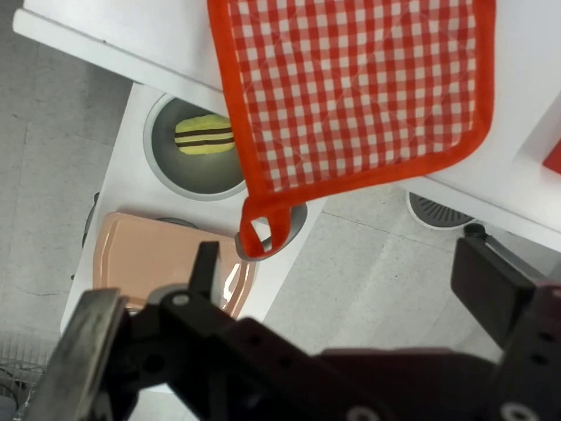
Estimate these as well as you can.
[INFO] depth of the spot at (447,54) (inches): 6.8
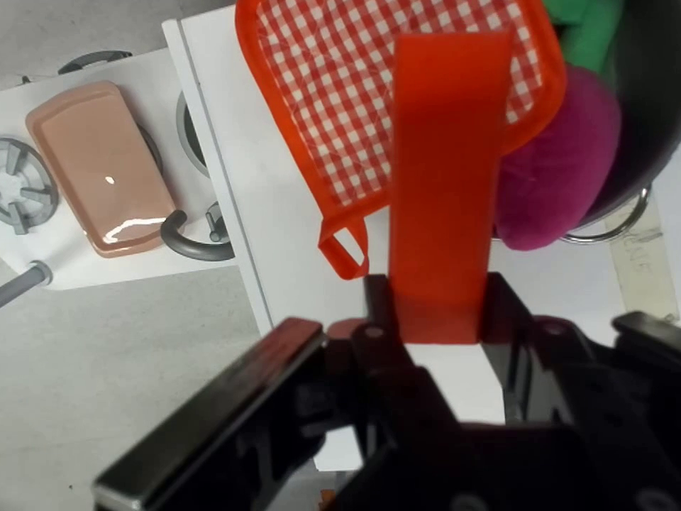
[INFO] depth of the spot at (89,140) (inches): 26.9
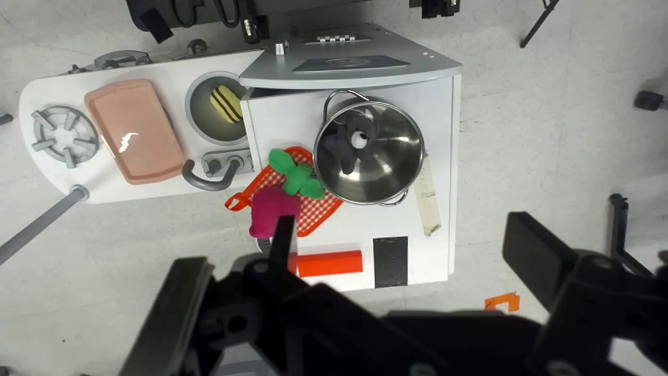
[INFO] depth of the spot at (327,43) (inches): 25.8
